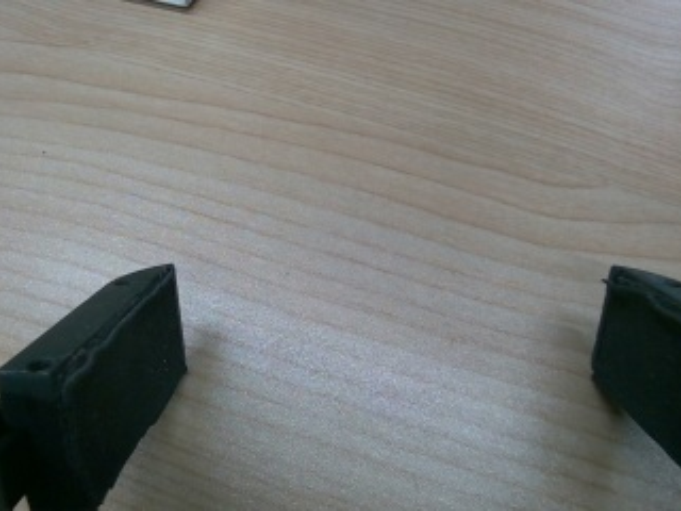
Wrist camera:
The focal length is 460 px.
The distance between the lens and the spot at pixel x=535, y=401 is 3.8 inches.
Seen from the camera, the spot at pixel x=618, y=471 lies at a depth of 3.5 inches.
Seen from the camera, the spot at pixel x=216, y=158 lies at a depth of 5.0 inches.
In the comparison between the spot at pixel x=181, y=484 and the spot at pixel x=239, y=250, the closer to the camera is the spot at pixel x=181, y=484.
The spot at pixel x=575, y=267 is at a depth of 4.3 inches.
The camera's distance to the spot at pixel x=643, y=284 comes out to 3.0 inches.
